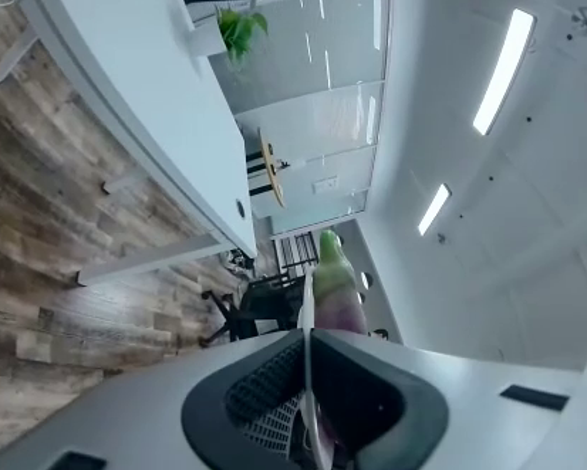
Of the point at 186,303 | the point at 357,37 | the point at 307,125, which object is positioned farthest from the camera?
the point at 307,125

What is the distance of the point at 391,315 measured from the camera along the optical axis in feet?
12.22

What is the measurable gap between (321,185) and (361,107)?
1472 mm

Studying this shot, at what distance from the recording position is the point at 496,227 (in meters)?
2.38

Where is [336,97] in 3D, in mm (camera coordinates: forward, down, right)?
(2264, -1652, 500)

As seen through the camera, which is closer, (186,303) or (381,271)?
(186,303)

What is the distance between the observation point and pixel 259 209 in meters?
3.87

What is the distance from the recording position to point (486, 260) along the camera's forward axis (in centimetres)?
268.0

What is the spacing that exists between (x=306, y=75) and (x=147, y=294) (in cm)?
246.3

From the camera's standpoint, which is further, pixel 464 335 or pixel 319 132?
pixel 464 335

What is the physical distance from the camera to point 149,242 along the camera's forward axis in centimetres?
117.1

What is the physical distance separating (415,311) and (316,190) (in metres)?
2.94

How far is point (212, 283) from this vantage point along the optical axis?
72.14 inches

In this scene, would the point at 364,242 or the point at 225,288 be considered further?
the point at 364,242

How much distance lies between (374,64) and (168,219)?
2639mm

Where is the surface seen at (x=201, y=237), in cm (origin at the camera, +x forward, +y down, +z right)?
(62.3, 1.0, -27.8)

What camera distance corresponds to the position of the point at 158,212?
4.315ft

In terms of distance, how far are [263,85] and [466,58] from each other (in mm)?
2542

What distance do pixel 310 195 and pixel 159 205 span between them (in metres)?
2.78

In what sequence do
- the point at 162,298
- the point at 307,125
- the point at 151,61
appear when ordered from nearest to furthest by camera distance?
1. the point at 151,61
2. the point at 162,298
3. the point at 307,125

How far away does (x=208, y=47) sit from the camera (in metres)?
0.46

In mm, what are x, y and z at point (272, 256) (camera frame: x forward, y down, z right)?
(4421, 443, -441)

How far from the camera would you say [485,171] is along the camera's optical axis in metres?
2.25
